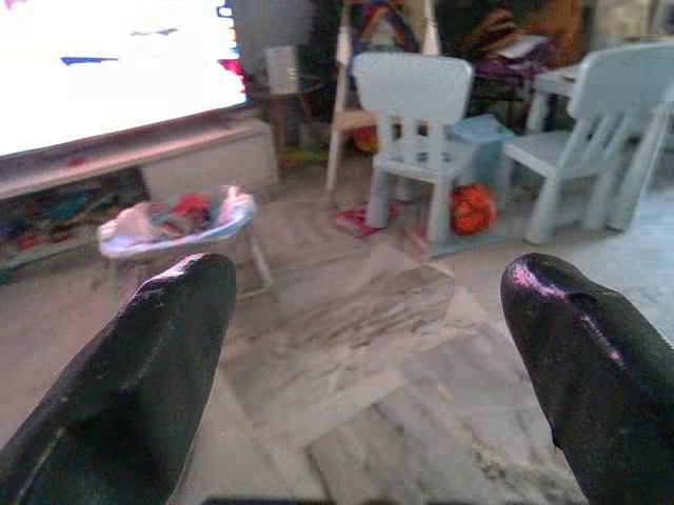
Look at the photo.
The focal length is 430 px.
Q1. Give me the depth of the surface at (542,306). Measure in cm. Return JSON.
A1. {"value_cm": 8.4}

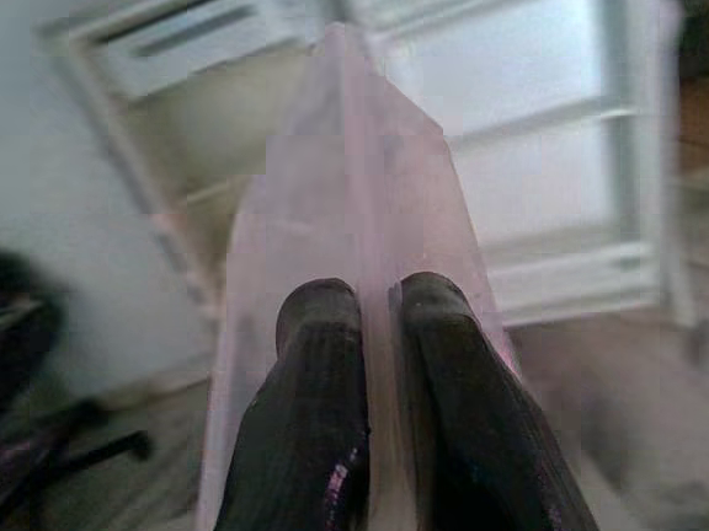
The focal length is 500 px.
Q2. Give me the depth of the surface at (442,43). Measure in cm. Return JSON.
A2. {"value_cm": 72.5}

